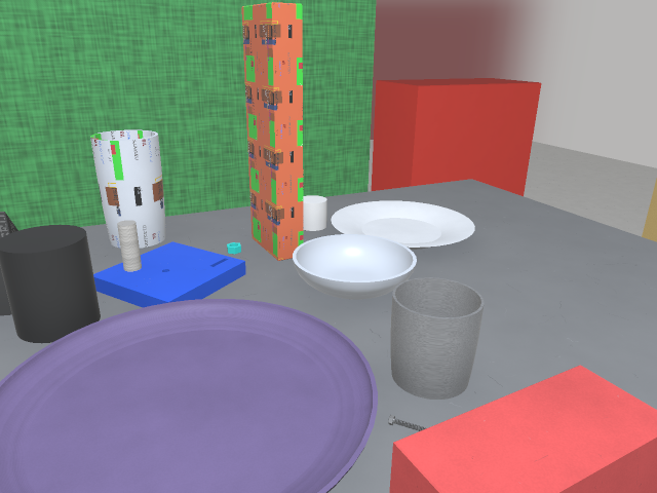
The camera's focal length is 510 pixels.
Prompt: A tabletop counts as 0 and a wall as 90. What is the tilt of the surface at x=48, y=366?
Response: 30°

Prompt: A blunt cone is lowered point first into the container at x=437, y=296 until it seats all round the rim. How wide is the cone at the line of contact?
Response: 49 mm

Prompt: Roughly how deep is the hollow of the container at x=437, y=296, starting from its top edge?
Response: 50 mm

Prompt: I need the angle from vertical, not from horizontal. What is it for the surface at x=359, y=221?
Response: 65°

